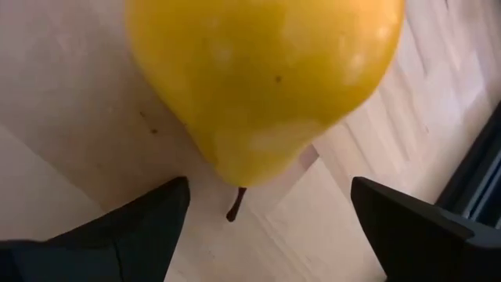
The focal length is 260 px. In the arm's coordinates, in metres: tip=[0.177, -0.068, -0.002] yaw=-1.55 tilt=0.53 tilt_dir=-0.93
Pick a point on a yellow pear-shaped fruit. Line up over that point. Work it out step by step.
Yellow pear-shaped fruit: pixel (261, 66)
Spot straight below the gripper: (254, 177)
Offset right in the picture ~ -0.030 m (measured in the arm's xy plane; from this camera angle, the point appears right of the landing spot)
Offset up in the picture ~ 0.038 m
Picture right, in the arm's axes = (cos(yaw), sin(yaw)) = (cos(-1.55), sin(-1.55)) = (0.021, -1.000)
Picture up, in the arm's axes = (-sin(yaw), cos(yaw)) = (1.000, 0.021)
Move = offset right * picture right + offset up * picture up = -0.030 * (0.021, -1.000) + 0.038 * (1.000, 0.021) = (0.037, 0.031) m
Goal = tip + move = (0.177, -0.068) + (0.037, 0.031) = (0.214, -0.037) m
Length of the move = sqrt(0.037**2 + 0.031**2) = 0.048 m
Lined up before moving (within 0.02 m)? 0.048 >= 0.02, so no
